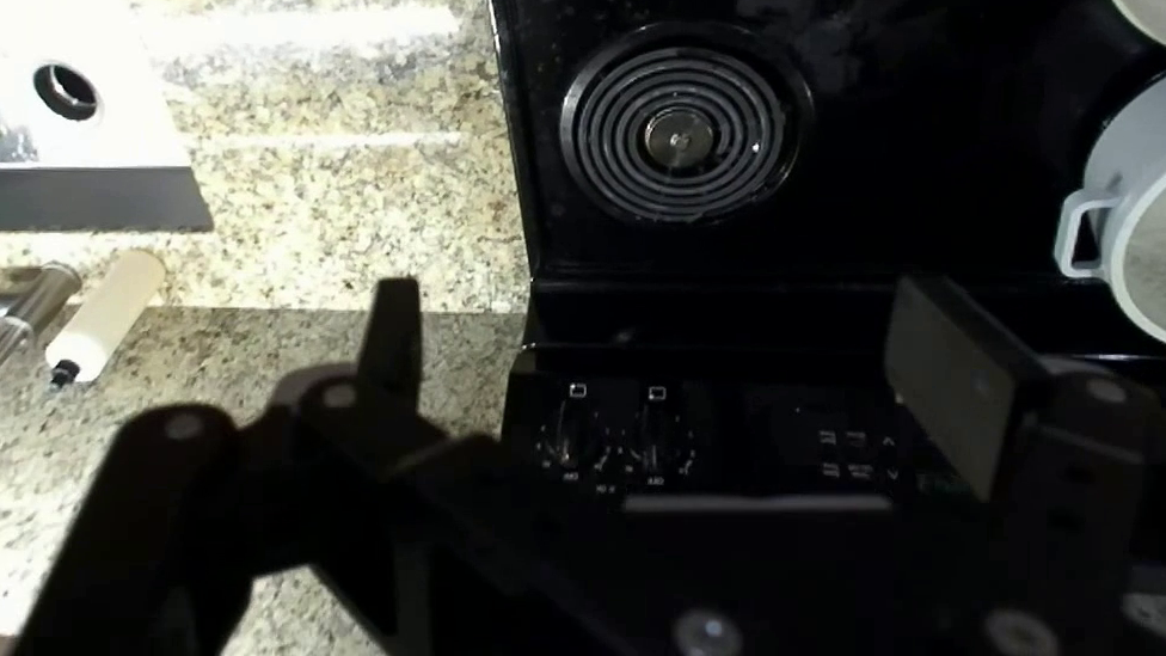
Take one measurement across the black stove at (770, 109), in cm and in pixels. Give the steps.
True size ≈ 54.6 cm
Endpoints: (510, 129), (1150, 82)
Size in pixels = √((1150 - 510)² + (129 - 82)²) = 642 px
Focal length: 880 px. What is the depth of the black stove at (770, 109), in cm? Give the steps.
Depth = focal length × true size / size in pixels = 880 × 54.6 / 642 = 74.8 cm
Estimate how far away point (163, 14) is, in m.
0.906
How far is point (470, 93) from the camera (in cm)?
89.9
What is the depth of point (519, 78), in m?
0.821
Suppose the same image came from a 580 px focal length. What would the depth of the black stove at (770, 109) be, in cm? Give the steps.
Depth = focal length × true size / size in pixels = 580 × 54.6 / 642 = 49.3 cm
